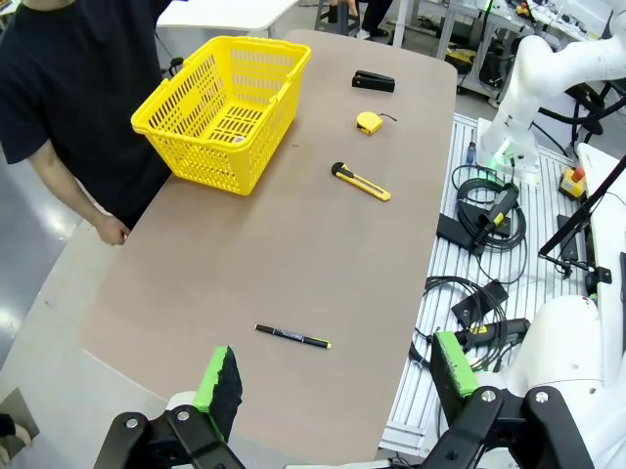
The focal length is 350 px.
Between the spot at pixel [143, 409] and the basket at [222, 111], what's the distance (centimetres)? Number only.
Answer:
125.5
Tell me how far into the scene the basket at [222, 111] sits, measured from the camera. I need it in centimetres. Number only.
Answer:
85.7
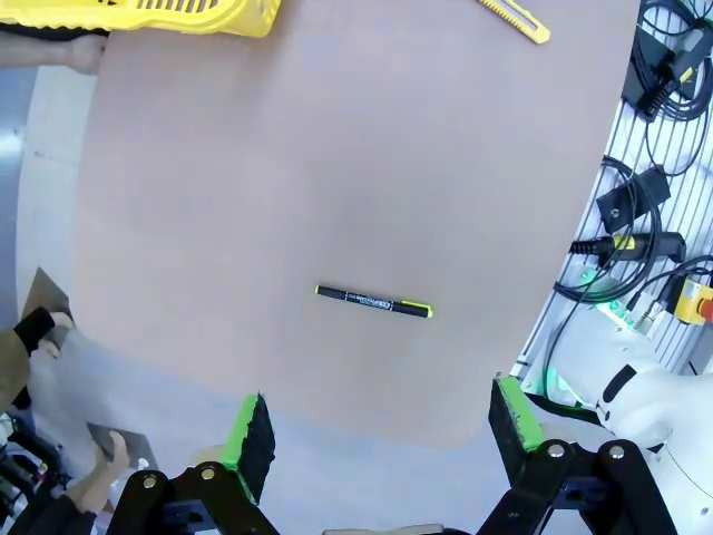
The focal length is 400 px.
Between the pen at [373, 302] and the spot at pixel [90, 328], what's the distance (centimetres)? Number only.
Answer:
39.9
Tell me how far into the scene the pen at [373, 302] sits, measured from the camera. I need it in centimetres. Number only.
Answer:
44.4
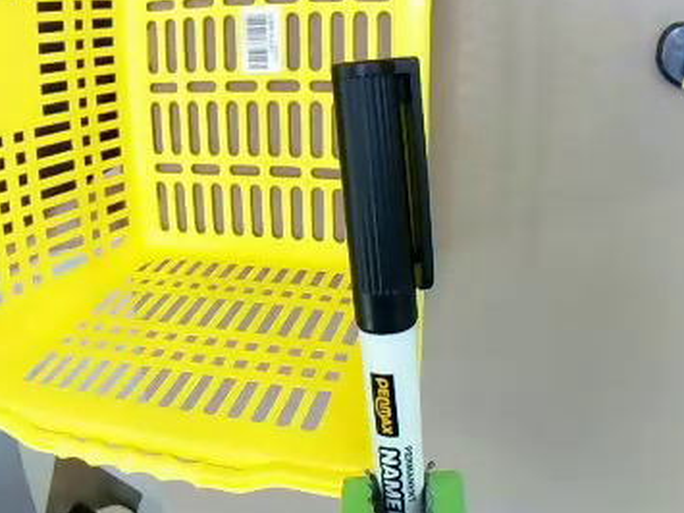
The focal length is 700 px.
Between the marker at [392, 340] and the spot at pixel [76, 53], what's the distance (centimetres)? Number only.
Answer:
34.5
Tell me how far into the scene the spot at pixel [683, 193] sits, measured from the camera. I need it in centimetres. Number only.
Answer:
37.8
